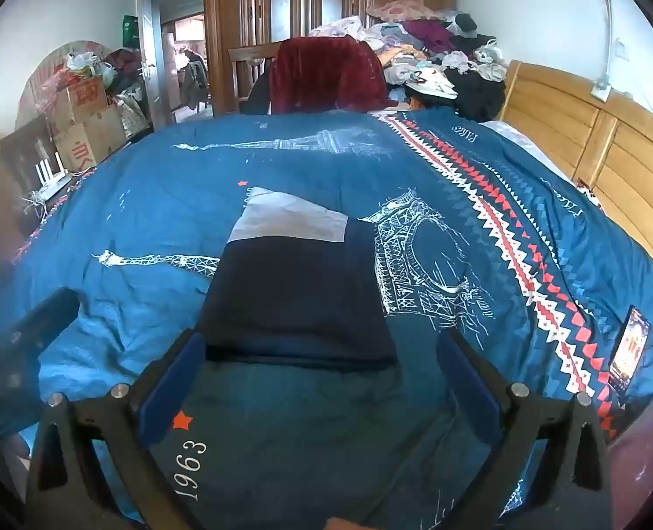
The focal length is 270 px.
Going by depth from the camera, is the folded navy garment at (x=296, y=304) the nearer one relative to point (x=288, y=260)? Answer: yes
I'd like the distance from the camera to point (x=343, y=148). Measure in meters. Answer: Point (x=343, y=148) sits about 0.815 m away.
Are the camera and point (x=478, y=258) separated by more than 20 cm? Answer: yes
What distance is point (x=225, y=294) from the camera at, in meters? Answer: It's about 0.362 m away.
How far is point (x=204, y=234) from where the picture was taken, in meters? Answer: That's 0.499 m.
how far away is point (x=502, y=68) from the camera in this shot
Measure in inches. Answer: Looks like 37.1 in.
